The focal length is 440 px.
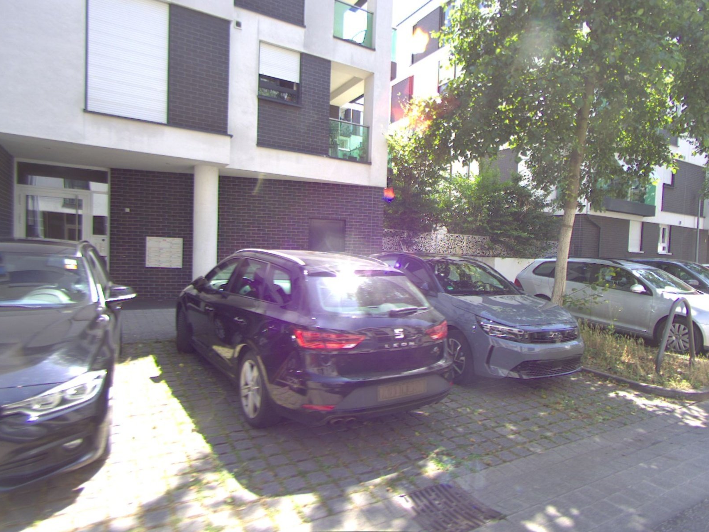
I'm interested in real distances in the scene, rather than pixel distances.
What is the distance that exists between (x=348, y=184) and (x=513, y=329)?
298 inches

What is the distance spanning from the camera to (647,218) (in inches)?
731

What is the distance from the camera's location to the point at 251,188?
11064 mm

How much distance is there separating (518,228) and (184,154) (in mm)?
10905

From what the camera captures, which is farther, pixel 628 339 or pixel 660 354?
pixel 628 339

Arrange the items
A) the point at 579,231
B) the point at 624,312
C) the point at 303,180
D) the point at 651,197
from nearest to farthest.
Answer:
the point at 624,312 → the point at 303,180 → the point at 579,231 → the point at 651,197

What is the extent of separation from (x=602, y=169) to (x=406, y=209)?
16.6 feet

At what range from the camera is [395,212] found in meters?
12.4

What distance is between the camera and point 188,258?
10.9 metres

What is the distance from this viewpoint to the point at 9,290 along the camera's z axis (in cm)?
498

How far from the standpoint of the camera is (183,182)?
35.3 feet

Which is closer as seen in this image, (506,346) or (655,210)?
(506,346)

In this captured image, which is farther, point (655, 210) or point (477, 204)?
point (655, 210)

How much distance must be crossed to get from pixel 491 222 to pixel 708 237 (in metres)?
18.8

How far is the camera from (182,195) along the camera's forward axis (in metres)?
10.8

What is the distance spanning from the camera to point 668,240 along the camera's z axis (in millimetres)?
19790

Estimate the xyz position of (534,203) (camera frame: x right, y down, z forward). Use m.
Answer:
(6.34, -2.11, 15.20)

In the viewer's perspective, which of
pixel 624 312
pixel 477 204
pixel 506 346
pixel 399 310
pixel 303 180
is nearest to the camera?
pixel 399 310

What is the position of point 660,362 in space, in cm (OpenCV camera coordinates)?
(412, 125, 575)

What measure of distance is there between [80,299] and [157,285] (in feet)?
21.5

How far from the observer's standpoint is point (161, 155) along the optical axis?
29.1 ft

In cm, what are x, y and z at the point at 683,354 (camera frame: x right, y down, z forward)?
(483, 125, 625)

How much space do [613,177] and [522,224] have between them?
7.22 m
